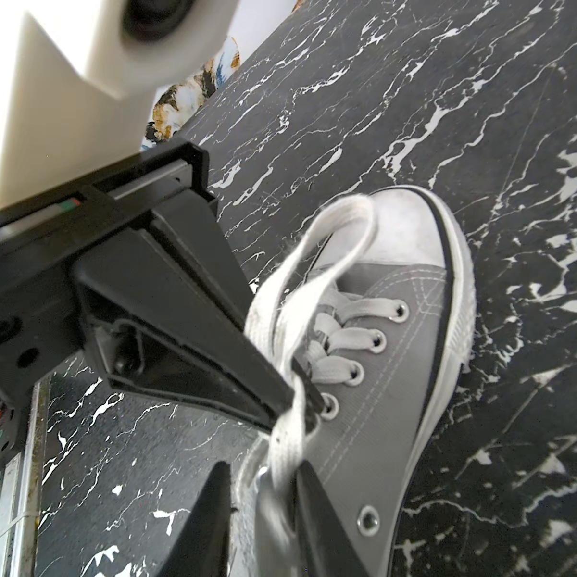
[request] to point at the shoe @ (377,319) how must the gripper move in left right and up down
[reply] 0.042 metres to the right, 0.019 metres up
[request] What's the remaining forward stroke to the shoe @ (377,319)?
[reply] 0.053 metres
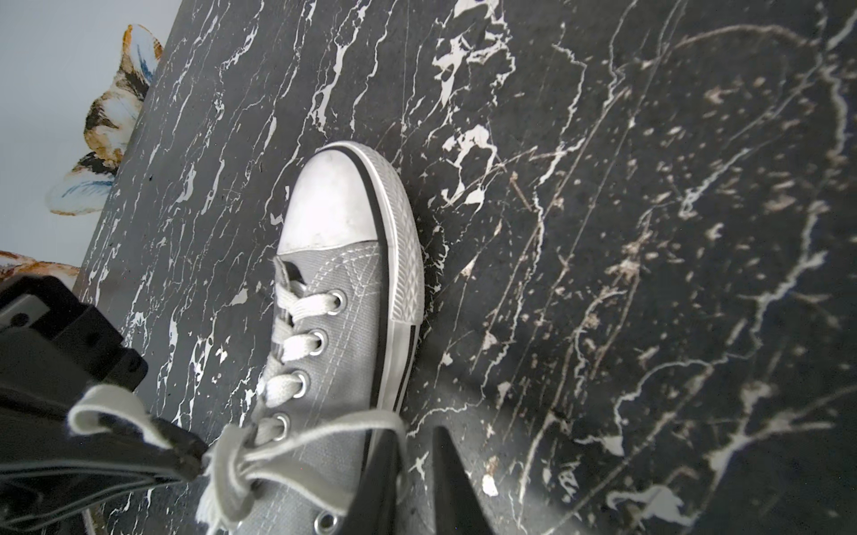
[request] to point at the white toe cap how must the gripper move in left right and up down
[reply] 0.044 metres to the left, 0.050 metres up
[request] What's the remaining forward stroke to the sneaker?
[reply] 0.052 metres
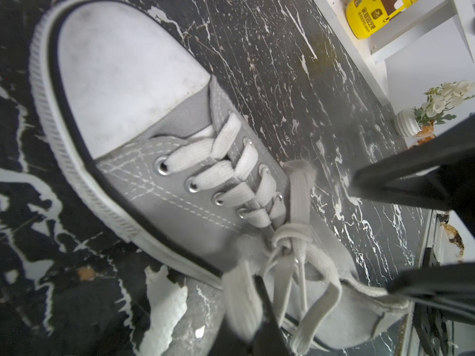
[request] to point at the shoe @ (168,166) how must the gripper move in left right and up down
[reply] 0.036 metres to the left, 0.051 metres up
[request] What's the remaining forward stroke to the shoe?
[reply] 0.018 metres
